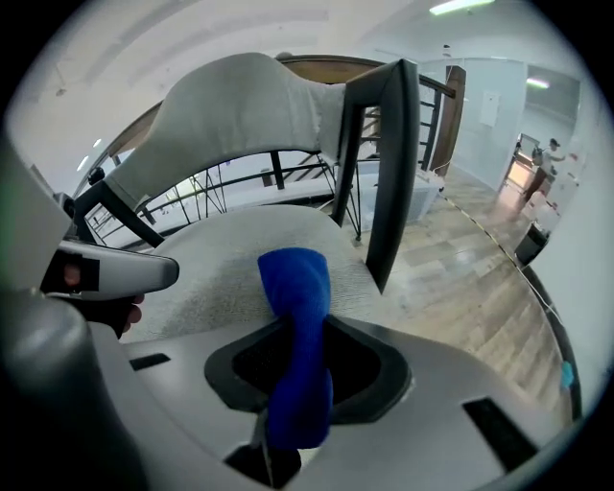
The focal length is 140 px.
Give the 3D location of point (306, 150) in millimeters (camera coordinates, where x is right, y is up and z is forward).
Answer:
(-3, 180, 248)

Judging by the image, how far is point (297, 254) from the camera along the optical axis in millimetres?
128

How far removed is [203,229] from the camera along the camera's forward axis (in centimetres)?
25.2

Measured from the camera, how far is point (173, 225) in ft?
3.35

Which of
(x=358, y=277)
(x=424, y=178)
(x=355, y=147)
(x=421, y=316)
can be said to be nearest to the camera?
(x=358, y=277)

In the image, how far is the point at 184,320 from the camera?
0.381ft

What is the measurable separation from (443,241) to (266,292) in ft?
3.44

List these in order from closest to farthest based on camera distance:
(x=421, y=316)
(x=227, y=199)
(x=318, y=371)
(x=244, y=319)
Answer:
(x=318, y=371) → (x=244, y=319) → (x=421, y=316) → (x=227, y=199)

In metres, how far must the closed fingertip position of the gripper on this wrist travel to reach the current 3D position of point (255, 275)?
0.07

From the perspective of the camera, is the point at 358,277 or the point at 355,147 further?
the point at 355,147

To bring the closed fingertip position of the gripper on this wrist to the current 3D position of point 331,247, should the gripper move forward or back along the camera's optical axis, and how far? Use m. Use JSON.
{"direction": "forward", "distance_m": 0.071}

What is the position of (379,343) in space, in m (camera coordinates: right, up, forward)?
(0.034, -0.047, 0.056)

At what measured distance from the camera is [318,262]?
129 mm

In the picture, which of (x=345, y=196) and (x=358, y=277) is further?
(x=345, y=196)

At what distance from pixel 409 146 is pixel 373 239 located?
0.294 ft

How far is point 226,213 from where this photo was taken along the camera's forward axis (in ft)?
0.97

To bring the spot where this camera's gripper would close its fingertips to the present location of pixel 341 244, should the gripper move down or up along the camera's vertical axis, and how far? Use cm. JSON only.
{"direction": "up", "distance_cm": 5.3}

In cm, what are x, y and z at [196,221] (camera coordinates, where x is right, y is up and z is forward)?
(-90.5, 19.0, 100.3)

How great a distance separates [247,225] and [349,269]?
18.3 cm

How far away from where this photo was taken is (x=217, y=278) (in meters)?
0.16

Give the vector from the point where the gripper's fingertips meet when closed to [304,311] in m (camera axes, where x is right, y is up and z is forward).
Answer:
(0.005, 0.005, -0.007)

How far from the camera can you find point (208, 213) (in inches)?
41.13

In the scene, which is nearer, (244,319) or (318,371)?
(318,371)

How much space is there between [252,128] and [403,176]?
32.6 centimetres

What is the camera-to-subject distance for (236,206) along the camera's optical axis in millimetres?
1046

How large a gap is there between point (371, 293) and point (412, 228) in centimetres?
91.0

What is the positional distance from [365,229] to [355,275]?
733 millimetres
